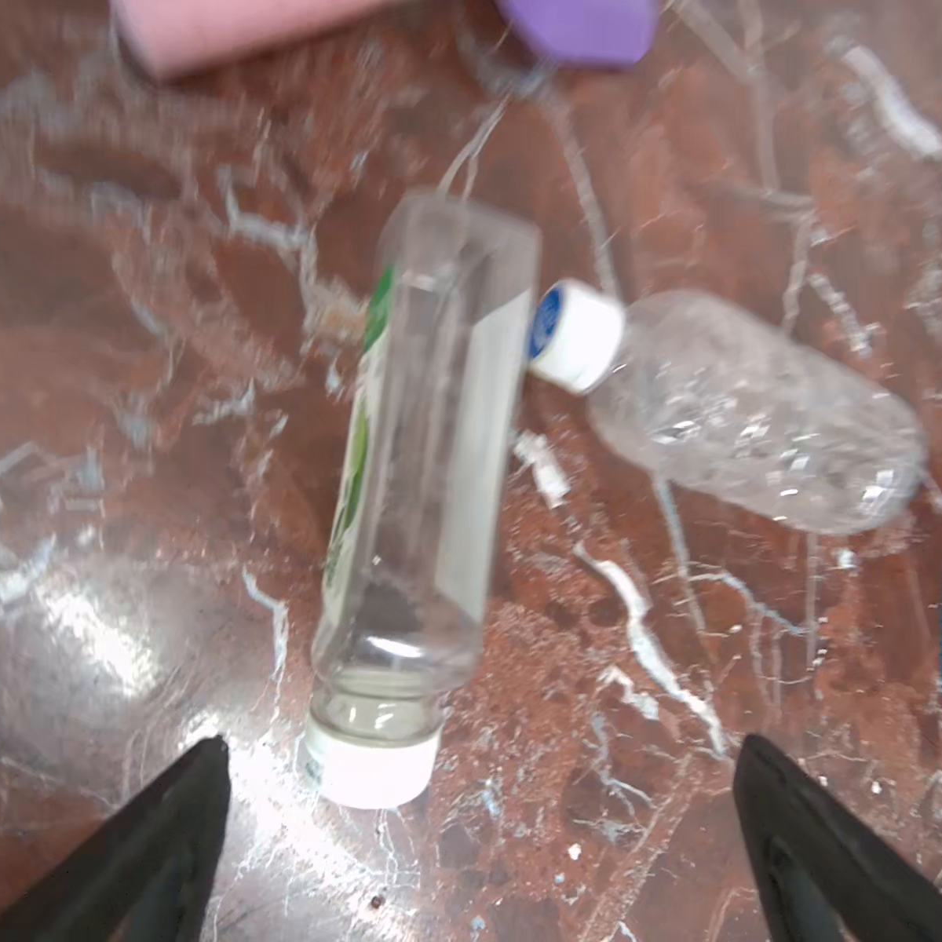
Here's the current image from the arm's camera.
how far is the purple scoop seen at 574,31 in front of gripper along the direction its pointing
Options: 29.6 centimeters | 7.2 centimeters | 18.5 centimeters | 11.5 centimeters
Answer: 18.5 centimeters
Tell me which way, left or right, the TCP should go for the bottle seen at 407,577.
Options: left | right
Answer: left
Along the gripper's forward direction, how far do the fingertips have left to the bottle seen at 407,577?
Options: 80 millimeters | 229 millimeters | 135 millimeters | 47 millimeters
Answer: 47 millimeters
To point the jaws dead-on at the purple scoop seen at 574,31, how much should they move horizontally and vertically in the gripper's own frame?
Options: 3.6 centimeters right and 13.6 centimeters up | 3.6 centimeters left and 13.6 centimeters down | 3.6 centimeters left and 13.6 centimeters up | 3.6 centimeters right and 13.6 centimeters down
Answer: 3.6 centimeters right and 13.6 centimeters up
